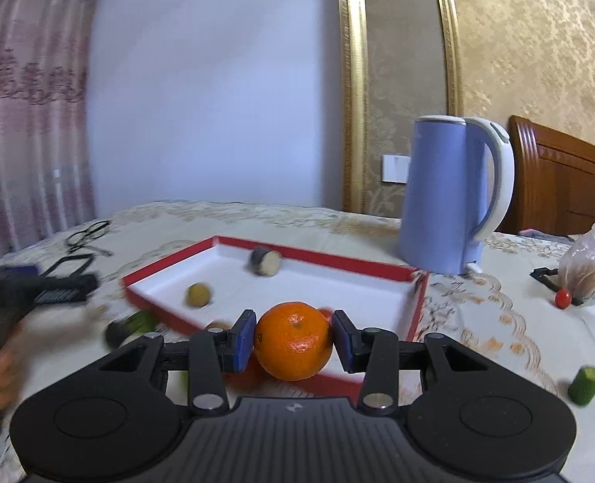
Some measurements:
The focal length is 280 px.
Under 40 cm from the camera, the red box at (419, 299)? Answer yes or no. Yes
i need the depth for the spot at (384, 159)
Use cm. A rough figure will do. 90 cm
Depth to the spot at (73, 71), please. Use cm. A rough figure will do. 93 cm
The spot at (428, 161) or the spot at (307, 0): which one is nearer the camera? The spot at (428, 161)
Quick one: depth of the spot at (240, 37)? Use cm. A rough figure will do. 91 cm
Can you estimate how far the spot at (285, 168) is from the spot at (240, 37)? Use cm. A rough figure will do. 57 cm
